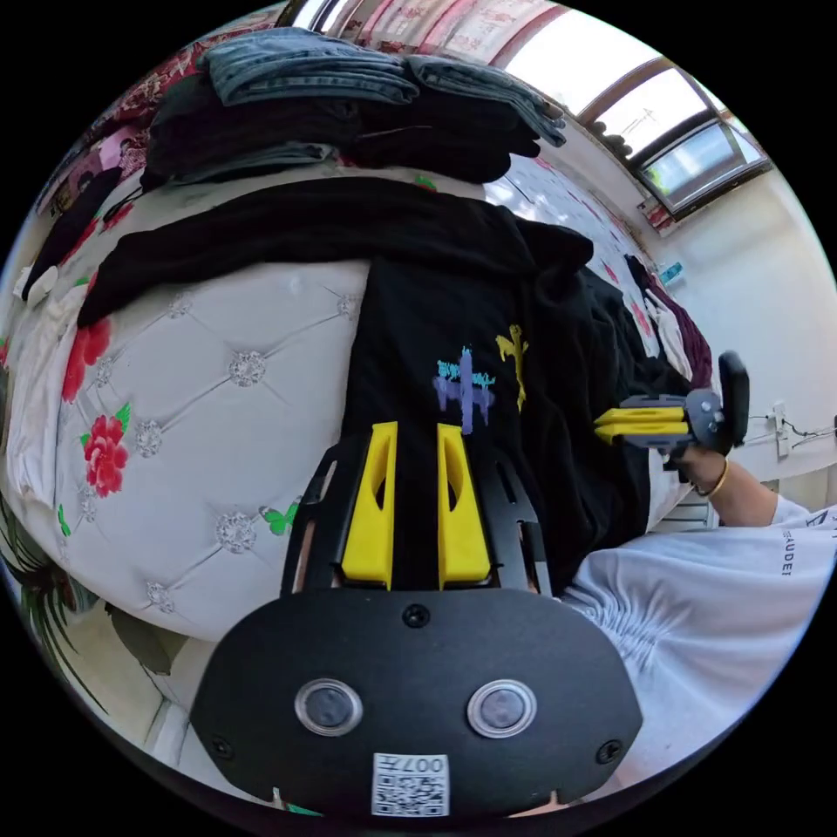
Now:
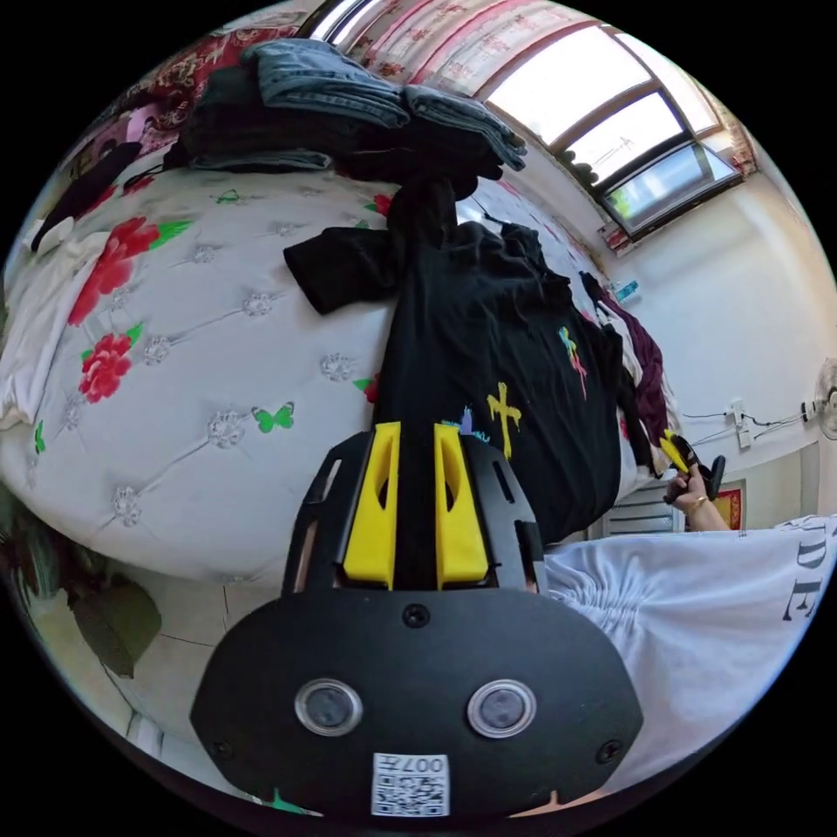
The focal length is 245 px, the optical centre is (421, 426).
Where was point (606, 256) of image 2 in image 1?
[647, 234]
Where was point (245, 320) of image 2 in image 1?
[236, 392]
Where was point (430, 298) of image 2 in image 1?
[465, 330]
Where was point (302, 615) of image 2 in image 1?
on the gripper
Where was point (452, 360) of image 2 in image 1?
[492, 417]
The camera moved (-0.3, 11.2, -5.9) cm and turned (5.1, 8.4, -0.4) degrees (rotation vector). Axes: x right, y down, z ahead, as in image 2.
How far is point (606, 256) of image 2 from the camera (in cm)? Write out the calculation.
Same point in image 1: (647, 234)
Lens distortion: too large to triangulate
Depth ≈ 180.3 cm
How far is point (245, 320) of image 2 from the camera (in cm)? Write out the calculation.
Same point in image 1: (236, 392)
Lens distortion: too large to triangulate
Depth ≈ 24.0 cm
